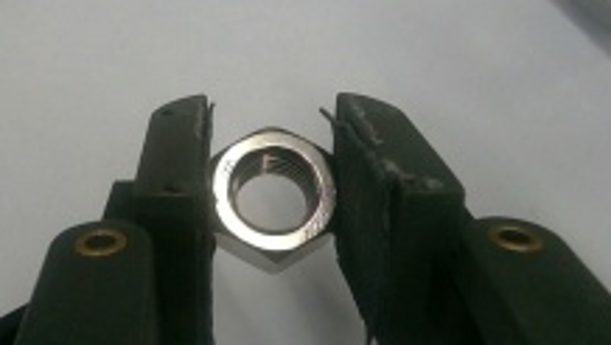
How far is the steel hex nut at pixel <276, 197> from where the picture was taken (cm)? 13.1 centimeters
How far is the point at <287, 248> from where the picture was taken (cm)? 9.2 centimeters
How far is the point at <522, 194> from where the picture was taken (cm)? 13.4 centimeters
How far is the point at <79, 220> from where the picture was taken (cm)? 13.7 centimeters
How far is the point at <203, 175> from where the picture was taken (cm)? 8.4 centimeters
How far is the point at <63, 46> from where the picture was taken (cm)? 15.7 centimeters
